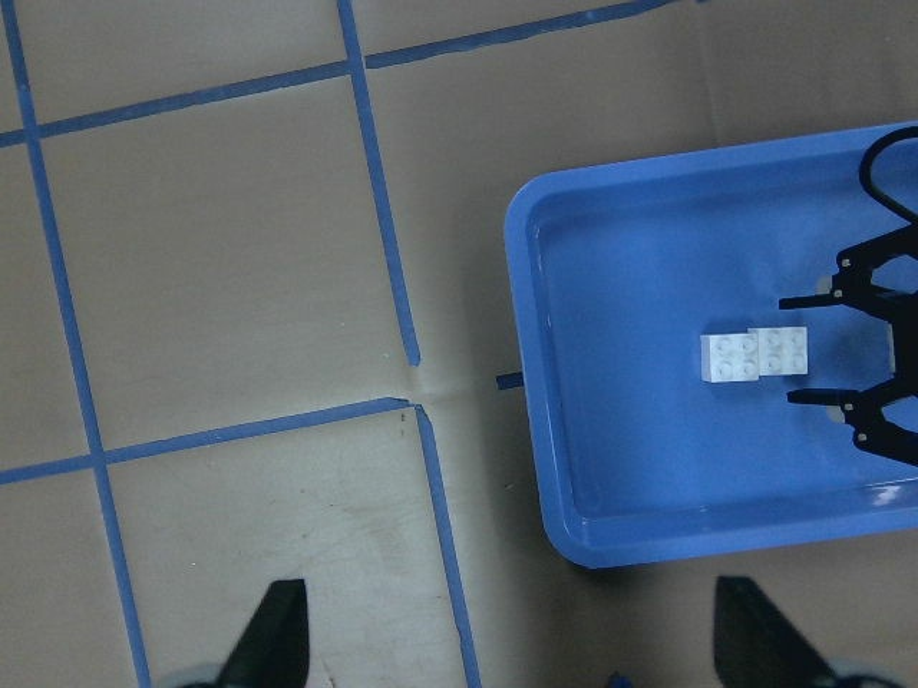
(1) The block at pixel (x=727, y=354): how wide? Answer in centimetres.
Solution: 3.6 cm.
